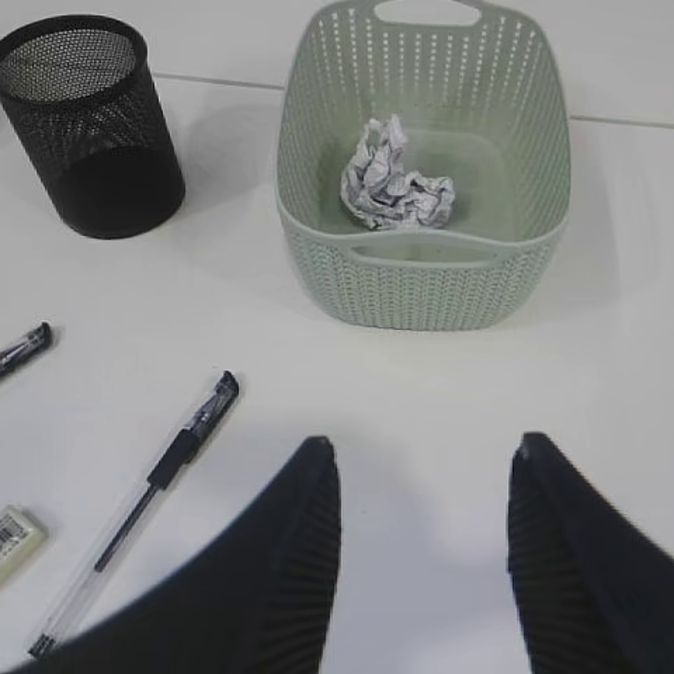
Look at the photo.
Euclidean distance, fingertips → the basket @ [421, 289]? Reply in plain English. The basket @ [421, 289] lies roughly 232 mm from the fingertips.
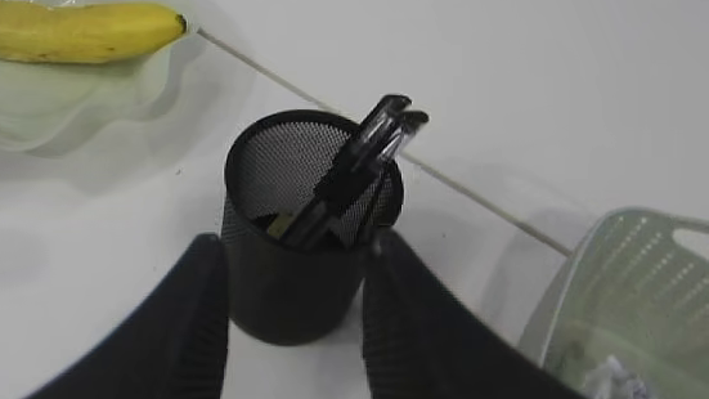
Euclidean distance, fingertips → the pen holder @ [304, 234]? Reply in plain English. The pen holder @ [304, 234] lies roughly 204 mm from the fingertips.
